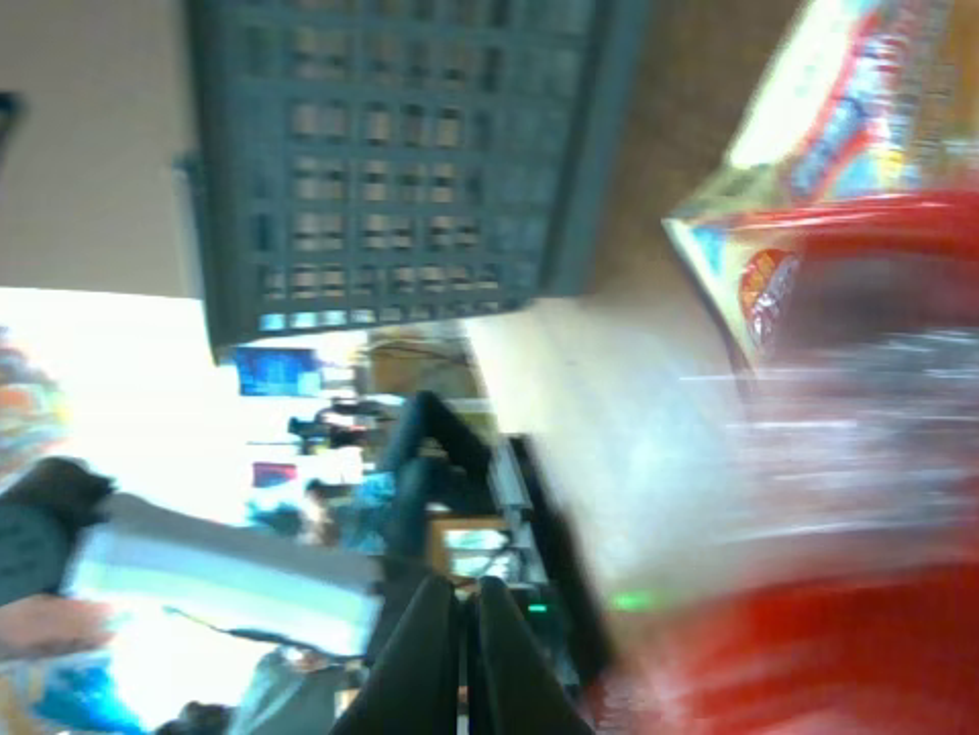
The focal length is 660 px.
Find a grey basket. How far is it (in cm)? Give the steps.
Pixel: (408, 119)
Opposite edges: (190, 176), (606, 176)
Span in the image = 606 - 190 = 416 px
True span: about 27.7 cm
Distance from the camera = focal length * true span / span in the image = 660 * 27.7 / 416 = 43.9 cm
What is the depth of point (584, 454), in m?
0.51
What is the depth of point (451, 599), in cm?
8.3
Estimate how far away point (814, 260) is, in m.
0.22
